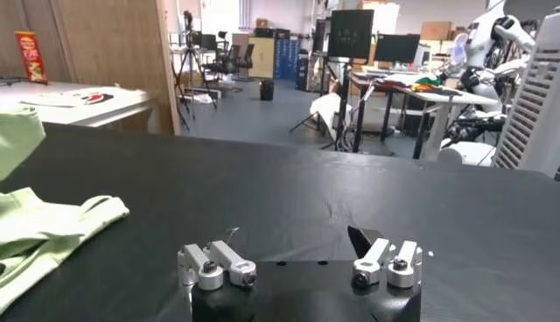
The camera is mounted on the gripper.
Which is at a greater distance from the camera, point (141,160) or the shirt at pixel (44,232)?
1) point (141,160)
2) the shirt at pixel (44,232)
1) point (141,160)
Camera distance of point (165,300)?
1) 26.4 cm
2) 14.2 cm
1) 26.4 cm
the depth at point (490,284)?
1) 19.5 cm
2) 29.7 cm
2) 29.7 cm
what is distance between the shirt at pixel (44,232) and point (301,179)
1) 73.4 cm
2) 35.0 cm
2) 35.0 cm
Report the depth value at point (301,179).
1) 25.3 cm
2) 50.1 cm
2) 50.1 cm
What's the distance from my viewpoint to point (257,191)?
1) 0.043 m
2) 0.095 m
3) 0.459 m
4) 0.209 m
3) 0.459 m
